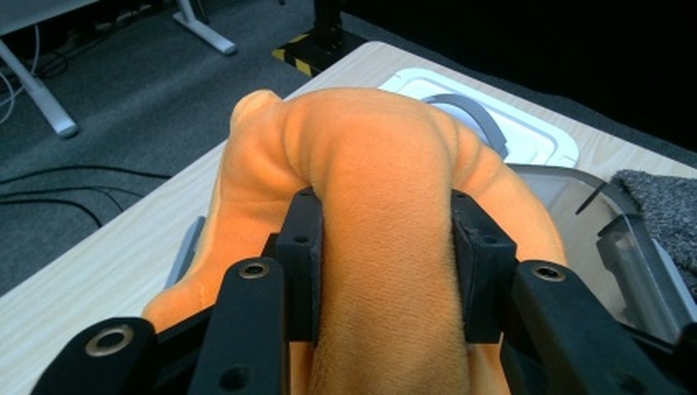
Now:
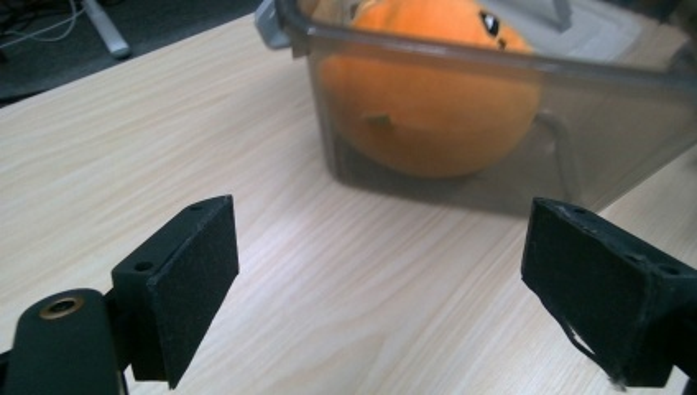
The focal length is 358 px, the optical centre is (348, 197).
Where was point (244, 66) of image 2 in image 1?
[170, 263]
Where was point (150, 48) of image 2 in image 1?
[99, 121]
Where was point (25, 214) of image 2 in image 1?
out of view
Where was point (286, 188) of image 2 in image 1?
out of view
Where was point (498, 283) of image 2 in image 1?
out of view
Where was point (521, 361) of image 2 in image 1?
out of view
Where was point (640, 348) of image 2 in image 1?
on the gripper
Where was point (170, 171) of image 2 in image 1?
out of view
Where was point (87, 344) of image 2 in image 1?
on the gripper
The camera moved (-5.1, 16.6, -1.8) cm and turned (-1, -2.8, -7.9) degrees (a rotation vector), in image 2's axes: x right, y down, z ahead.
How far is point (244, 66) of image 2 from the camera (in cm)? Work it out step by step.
Match in image 1: (170, 263)
Lens distortion: small
Without the rotation = (170, 263) rotated by (1, 2.8, 7.9) degrees = (185, 232)
Parallax in y = 232 - 66 = 166 px
Pixels from centre = 232 - 197 = 35 px
Depth = (focal length * move down - pixels from centre * move ahead) / parallax = (358 * 16.6 - 35 * (-1.8)) / 166 = (5942.8 - (-63)) / 166 = 6005.8 / 166 = 36.2 cm
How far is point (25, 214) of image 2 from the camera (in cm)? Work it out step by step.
Match in image 1: out of view, so can't triangulate
Estimated depth ≈ 25.2 cm
